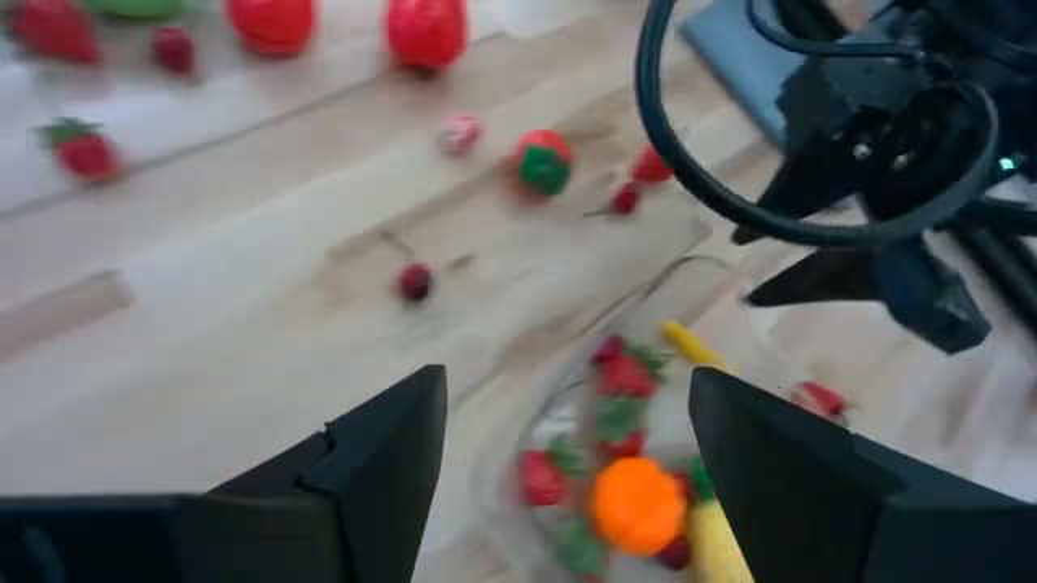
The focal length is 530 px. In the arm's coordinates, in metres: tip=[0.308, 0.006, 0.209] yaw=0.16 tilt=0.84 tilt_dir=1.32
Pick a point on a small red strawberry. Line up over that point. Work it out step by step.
Small red strawberry: pixel (170, 39)
Spot straight below the gripper: (384, 468)
Offset right in the picture ~ -0.152 m
Offset up in the picture ~ 0.233 m
Picture right, in the arm's axes = (cos(yaw), sin(yaw)) = (cos(0.16), sin(0.16)) = (0.987, 0.159)
Picture up, in the arm's axes = (-sin(yaw), cos(yaw)) = (-0.159, 0.987)
Move = offset right * picture right + offset up * picture up = -0.152 * (0.987, 0.159) + 0.233 * (-0.159, 0.987) = (-0.187, 0.206) m
Target = tip + move = (0.308, 0.006) + (-0.187, 0.206) = (0.121, 0.212) m
Distance to move = sqrt((-0.187)**2 + 0.206**2) = 0.278 m
Lined up already (within 0.02 m)? 0.278 >= 0.02, so no
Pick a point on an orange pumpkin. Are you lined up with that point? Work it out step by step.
Orange pumpkin: pixel (639, 504)
Spot straight below the gripper: (384, 468)
Offset right in the picture ~ 0.131 m
Offset up in the picture ~ -0.018 m
Picture right, in the arm's axes = (cos(yaw), sin(yaw)) = (cos(0.16), sin(0.16)) = (0.987, 0.159)
Picture up, in the arm's axes = (-sin(yaw), cos(yaw)) = (-0.159, 0.987)
Move = offset right * picture right + offset up * picture up = 0.131 * (0.987, 0.159) + (-0.018) * (-0.159, 0.987) = (0.132, 0.003) m
Target = tip + move = (0.308, 0.006) + (0.132, 0.003) = (0.440, 0.009) m
Distance to move = sqrt(0.132**2 + 0.003**2) = 0.132 m
Lined up (within 0.02 m)? 0.132 >= 0.02, so no
